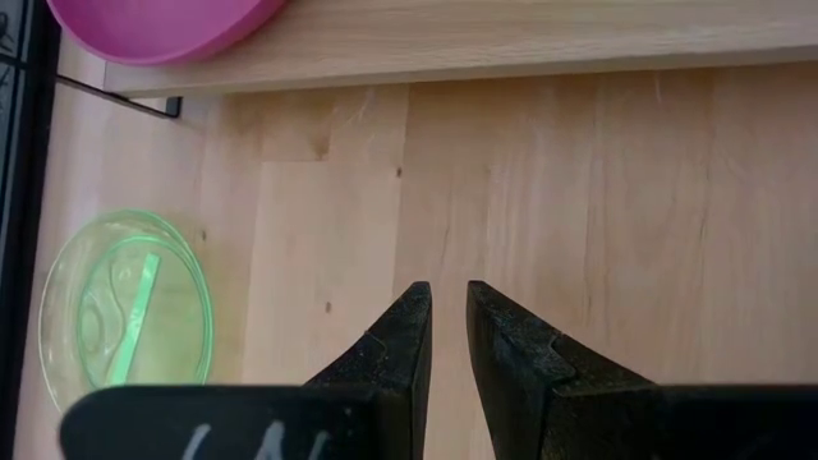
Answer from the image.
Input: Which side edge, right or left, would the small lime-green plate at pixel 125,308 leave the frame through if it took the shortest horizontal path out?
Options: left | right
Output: left
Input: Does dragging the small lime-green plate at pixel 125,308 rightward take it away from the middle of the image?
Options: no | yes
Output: no
